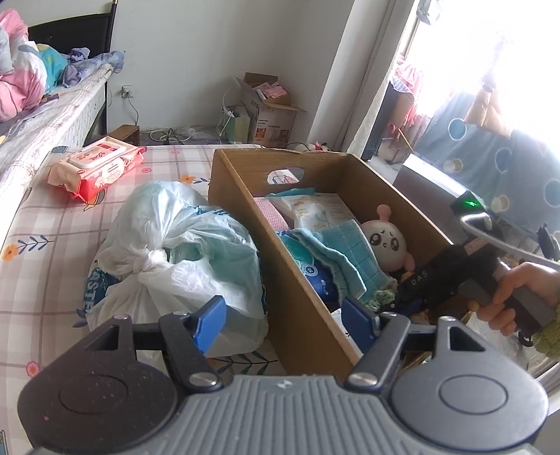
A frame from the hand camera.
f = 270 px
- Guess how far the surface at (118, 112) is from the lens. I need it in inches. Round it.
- 62 inches.
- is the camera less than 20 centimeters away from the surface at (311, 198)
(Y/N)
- N.
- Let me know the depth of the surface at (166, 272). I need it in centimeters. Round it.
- 22 centimeters.
